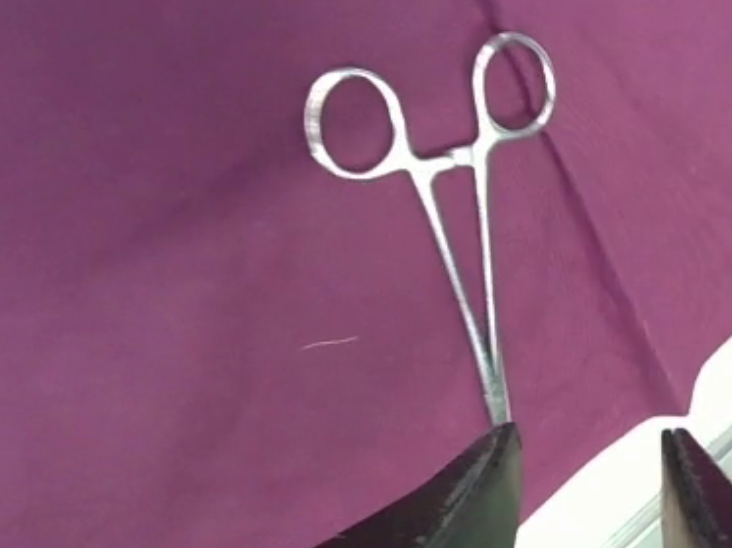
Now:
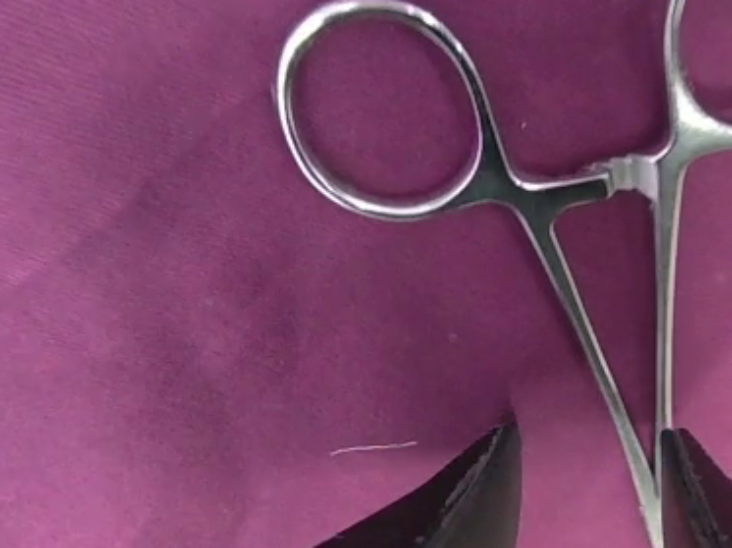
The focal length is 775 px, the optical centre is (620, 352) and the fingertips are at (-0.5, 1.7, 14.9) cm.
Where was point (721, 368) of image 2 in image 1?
[516, 286]
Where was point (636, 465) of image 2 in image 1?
[479, 354]
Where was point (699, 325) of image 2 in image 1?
[503, 253]
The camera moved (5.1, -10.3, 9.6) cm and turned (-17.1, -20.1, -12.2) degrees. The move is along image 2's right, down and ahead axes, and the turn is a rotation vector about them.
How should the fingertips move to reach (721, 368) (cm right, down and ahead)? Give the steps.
Same point in image 1: (516, 286)
Lens distortion: small
With the camera's turn undone = (516, 286) rotated by (17.1, 20.1, 12.2) degrees = (839, 43)
Disparity in y = 43 − 368 = -325 px
Pixels from centre = 43 − 352 = -309 px
Depth = (focal length × move down − pixels from centre × move ahead) ÷ disparity = (775 × (-10.3) − (-309) × 9.6) ÷ (-325) = (-7982.5 − (-2966.4)) ÷ (-325) = -5016.1 ÷ (-325) = 15.4 cm
Right of the camera = (x − centre x) × depth ÷ focal length = (721 − 620) × 15.4 ÷ 775 = 2.0 cm
Down from the camera = (y − centre y) × depth ÷ focal length = (368 − 352) × 15.4 ÷ 775 = 0.3 cm
Offset = (right, down, depth) − fingertips = (2.0, 0.3, 15.4) − (-0.5, 1.7, 14.9) = (2.5, -1.4, 0.5) cm
Between the fingers? maybe
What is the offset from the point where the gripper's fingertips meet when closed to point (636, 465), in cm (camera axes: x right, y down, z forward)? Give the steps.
Same point in image 1: (479, 354)
Lens distortion: small
With the camera's turn undone = (479, 354) rotated by (17.1, 20.1, 12.2) degrees = (782, 113)
Disparity in y = 113 − 465 = -352 px
Pixels from centre = 113 − 352 = -239 px
Depth = (focal length × move down − pixels from centre × move ahead) ÷ disparity = (775 × (-10.3) − (-239) × 9.6) ÷ (-352) = (-7982.5 − (-2294.4)) ÷ (-352) = -5688.1 ÷ (-352) = 16.2 cm
Right of the camera = (x − centre x) × depth ÷ focal length = (636 − 620) × 16.2 ÷ 775 = 0.3 cm
Down from the camera = (y − centre y) × depth ÷ focal length = (465 − 352) × 16.2 ÷ 775 = 2.4 cm
Offset = (right, down, depth) − fingertips = (0.3, 2.4, 16.2) − (-0.5, 1.7, 14.9) = (0.8, 0.7, 1.3) cm
Between the fingers? maybe
